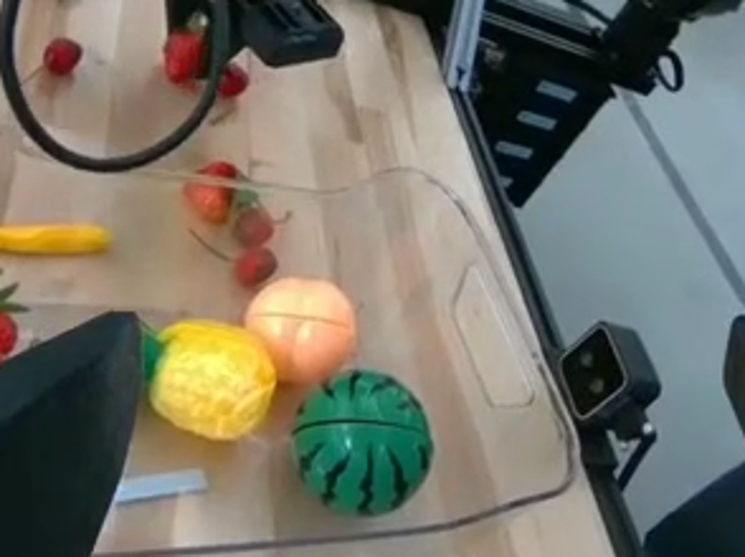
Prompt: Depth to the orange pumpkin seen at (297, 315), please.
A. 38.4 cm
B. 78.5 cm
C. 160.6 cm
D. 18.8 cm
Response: A.

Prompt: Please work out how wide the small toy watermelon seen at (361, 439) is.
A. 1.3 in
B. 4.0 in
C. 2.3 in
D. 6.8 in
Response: C.

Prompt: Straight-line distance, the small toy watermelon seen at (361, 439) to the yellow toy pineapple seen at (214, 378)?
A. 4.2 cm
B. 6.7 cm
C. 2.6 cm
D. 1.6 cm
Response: B.

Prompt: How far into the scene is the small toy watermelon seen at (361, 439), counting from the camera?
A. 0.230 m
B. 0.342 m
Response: B.

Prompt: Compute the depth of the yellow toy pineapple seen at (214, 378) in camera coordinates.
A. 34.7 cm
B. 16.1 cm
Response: A.

